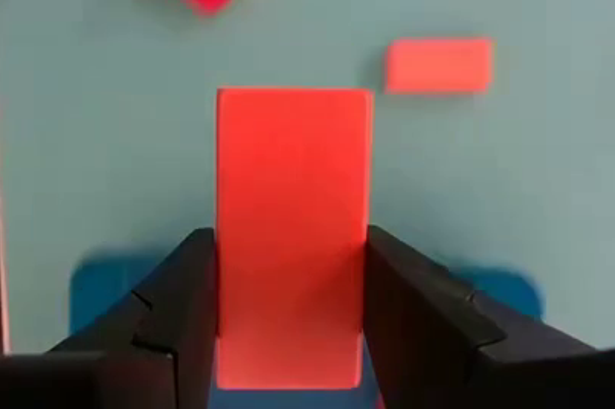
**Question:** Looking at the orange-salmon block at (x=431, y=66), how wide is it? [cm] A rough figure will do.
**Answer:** 3 cm

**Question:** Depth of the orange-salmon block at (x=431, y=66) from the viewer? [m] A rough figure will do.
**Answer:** 0.31 m

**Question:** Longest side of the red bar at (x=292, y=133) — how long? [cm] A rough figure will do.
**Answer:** 6 cm

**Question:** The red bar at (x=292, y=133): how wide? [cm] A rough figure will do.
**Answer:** 3 cm

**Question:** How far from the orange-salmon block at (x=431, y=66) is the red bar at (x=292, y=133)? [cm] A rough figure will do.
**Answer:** 24 cm

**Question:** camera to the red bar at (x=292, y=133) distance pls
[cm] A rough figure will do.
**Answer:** 10 cm

